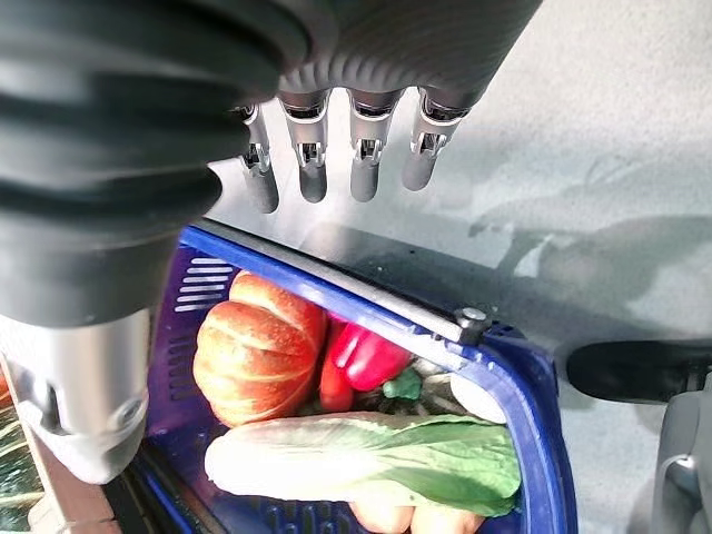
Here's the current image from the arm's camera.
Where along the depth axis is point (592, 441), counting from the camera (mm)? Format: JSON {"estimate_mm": 503}
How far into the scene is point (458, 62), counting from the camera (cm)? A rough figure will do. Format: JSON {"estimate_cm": 8}
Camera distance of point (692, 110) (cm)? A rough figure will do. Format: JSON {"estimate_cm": 42}
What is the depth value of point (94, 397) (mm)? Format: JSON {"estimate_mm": 68}
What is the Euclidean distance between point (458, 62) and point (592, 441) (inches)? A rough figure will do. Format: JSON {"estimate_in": 24}
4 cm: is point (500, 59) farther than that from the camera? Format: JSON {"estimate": true}
